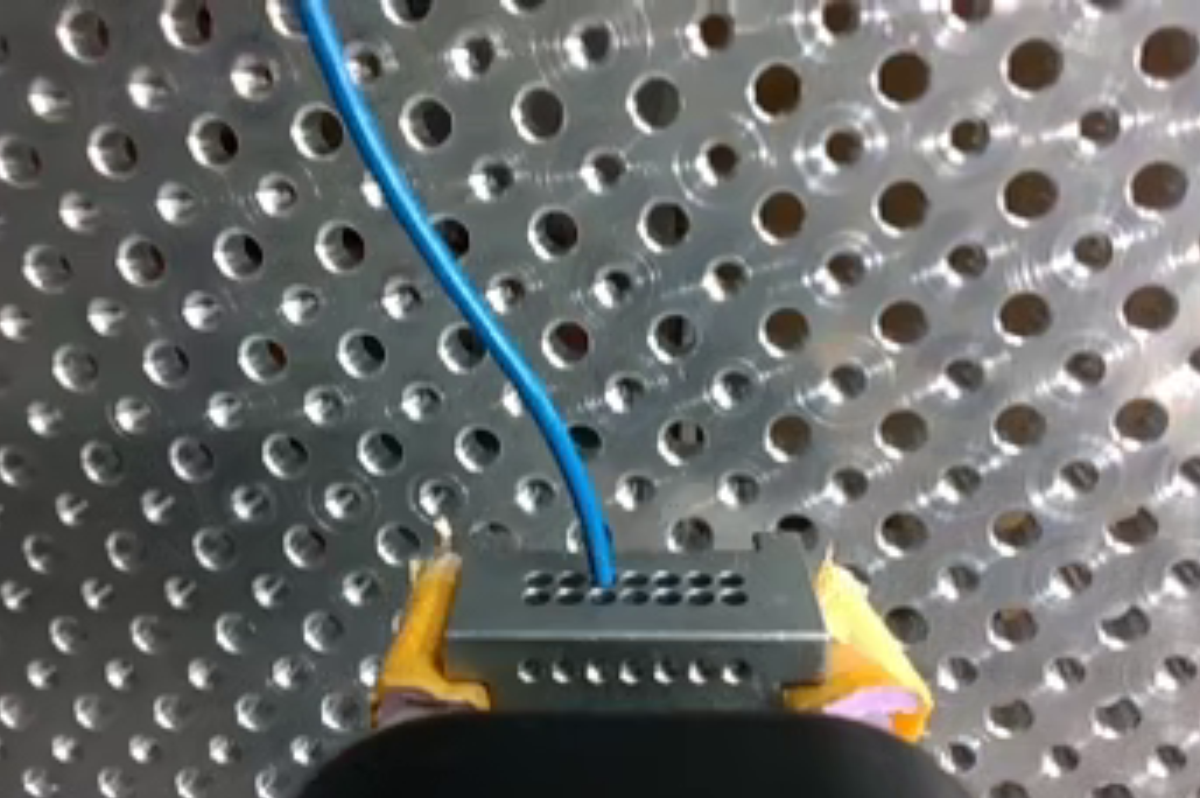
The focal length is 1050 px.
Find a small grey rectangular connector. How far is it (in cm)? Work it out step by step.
Pixel: (701, 635)
Endpoints: (444, 636), (818, 622)
Size in pixels = √((818 - 444)² + (636 - 622)²) = 374 px
Physical size ≈ 4.3 cm
Depth = focal length × physical size / size in pixels = 1050 × 4.3 / 374 = 12.1 cm
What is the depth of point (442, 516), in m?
0.212
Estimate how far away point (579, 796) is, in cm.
8.2
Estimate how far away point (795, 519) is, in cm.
20.7
